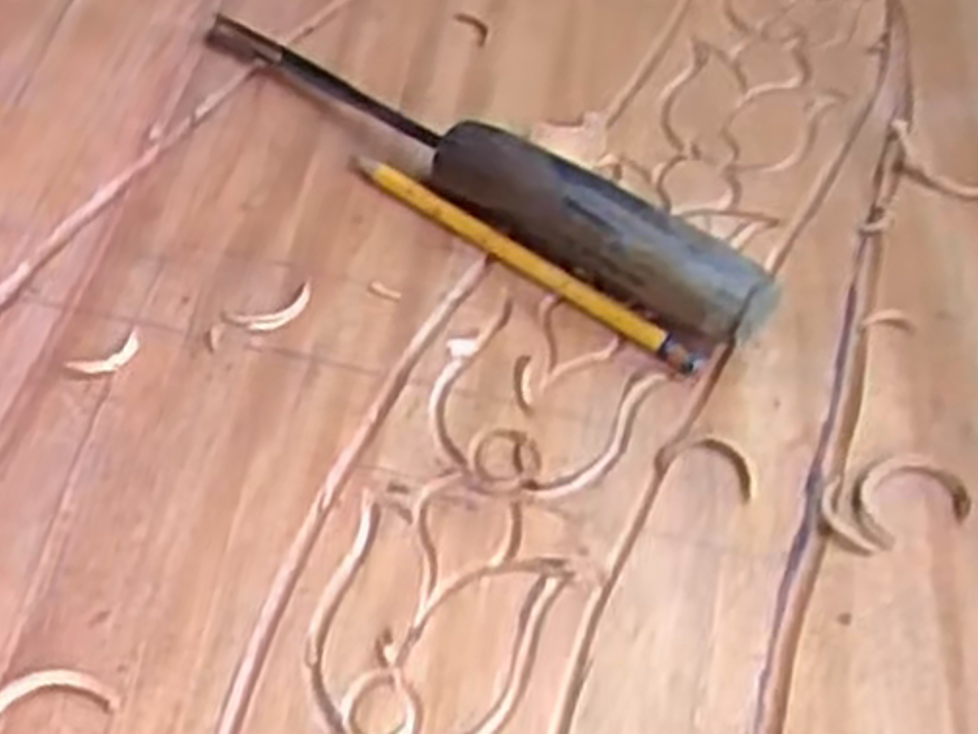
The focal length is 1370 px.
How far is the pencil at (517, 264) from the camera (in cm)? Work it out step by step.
Edge pixels: (358, 159), (700, 369)
Real size across the view ~ 14.5 cm
Size in the image = sqrt((700 - 358)**2 + (369 - 159)**2) = 401 px
Depth = focal length * real size / size in the image = 1370 * 14.5 / 401 = 49.5 cm
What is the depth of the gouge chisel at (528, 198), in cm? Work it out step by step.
Edge pixels: (215, 14), (759, 328)
Real size across the view ~ 23.2 cm
Size in the image = sqrt((759 - 215)**2 + (328 - 14)**2) = 628 px
Depth = focal length * real size / size in the image = 1370 * 23.2 / 628 = 50.6 cm
